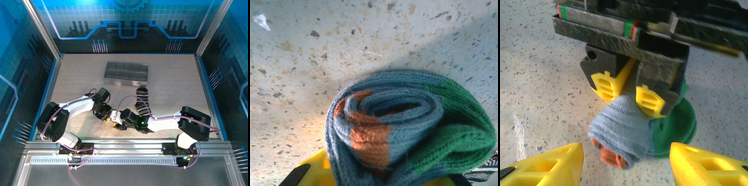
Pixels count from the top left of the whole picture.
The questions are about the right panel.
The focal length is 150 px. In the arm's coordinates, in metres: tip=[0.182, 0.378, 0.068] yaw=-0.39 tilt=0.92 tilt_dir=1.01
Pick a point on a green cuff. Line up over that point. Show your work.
Green cuff: at (674, 128)
Going straight down, the gripper lands at: (620, 153)
Offset right in the image ≈ 0.066 m
Offset up in the image ≈ 0.028 m
Image right, in the arm's axes = (cos(yaw), sin(yaw)) = (cos(-0.39), sin(-0.39)) = (0.925, -0.380)
Image up, in the arm's axes = (-sin(yaw), cos(yaw)) = (0.380, 0.925)
Move = offset right · image right + offset up · image up = 0.066 · (0.925, -0.380) + 0.028 · (0.380, 0.925) = (0.072, 0.001) m
New position = tip + move = (0.182, 0.378) + (0.072, 0.001) = (0.254, 0.379) m
Length of the move = √(0.072² + 0.001²) = 0.072 m
Lined up before moving (within 0.02 m)? 0.072 ≥ 0.02, so no
